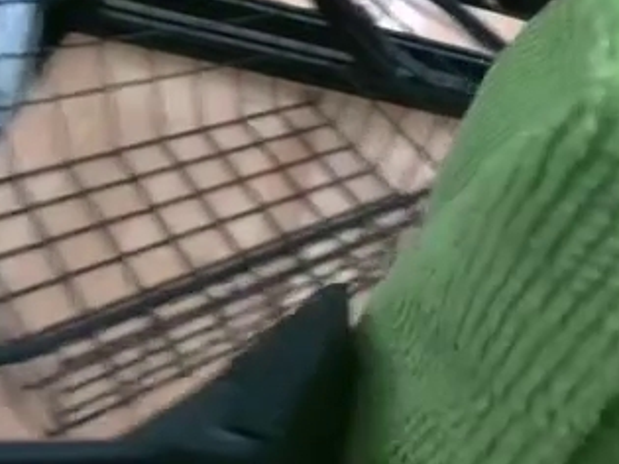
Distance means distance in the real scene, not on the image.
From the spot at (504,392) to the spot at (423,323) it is 1.2 centimeters.
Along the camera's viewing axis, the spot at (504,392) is 6.5 centimeters out.
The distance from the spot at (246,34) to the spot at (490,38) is 21.1 centimeters.
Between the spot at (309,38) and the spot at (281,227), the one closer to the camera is the spot at (281,227).
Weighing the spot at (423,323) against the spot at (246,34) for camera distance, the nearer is the spot at (423,323).
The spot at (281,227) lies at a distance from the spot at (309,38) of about 17.0 centimeters.
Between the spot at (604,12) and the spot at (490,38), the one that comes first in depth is the spot at (604,12).
